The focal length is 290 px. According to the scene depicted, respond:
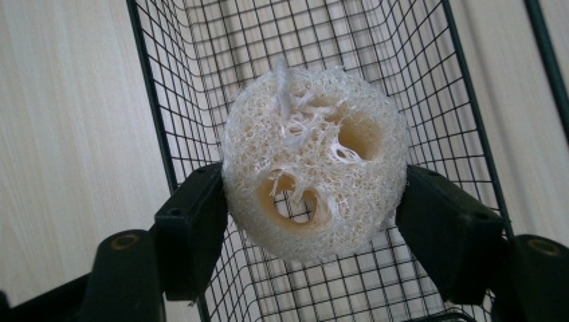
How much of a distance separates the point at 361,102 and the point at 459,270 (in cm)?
4.9

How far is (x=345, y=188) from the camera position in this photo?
0.08m

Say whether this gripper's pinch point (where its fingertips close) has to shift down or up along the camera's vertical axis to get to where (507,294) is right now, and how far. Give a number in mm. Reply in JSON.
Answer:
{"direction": "down", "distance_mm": 21}

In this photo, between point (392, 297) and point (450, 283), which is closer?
point (450, 283)

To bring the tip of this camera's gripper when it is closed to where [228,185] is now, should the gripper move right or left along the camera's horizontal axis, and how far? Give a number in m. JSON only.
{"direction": "left", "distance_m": 0.025}

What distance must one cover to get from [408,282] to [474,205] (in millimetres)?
163

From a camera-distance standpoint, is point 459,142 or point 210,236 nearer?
point 210,236

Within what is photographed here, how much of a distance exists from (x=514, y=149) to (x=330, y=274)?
159 millimetres

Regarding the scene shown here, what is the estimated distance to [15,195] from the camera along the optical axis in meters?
0.22

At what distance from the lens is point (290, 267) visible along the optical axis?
212 mm

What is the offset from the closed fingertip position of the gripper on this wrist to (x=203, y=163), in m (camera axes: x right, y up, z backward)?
(-0.069, 0.005, -0.105)

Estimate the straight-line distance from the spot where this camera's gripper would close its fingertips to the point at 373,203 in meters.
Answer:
0.03

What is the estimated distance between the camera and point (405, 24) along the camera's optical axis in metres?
0.21

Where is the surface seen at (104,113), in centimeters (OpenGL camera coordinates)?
(-13.8, 3.6, -22.2)

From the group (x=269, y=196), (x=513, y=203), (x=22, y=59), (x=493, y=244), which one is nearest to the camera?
(x=493, y=244)

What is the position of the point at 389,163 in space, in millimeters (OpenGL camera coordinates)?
(30, -1, -84)

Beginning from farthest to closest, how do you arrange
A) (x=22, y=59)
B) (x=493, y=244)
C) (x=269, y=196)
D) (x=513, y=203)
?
(x=22, y=59)
(x=513, y=203)
(x=269, y=196)
(x=493, y=244)

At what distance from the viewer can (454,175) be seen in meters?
0.21

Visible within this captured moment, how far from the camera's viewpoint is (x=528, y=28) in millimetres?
209

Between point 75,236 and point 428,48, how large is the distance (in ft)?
0.98

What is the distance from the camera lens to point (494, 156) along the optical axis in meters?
0.21

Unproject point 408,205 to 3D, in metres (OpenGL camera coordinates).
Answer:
(0.038, -0.014, -0.089)

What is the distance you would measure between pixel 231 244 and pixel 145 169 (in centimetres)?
8.6

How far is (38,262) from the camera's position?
22.1cm

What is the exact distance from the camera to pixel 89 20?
22.5 cm
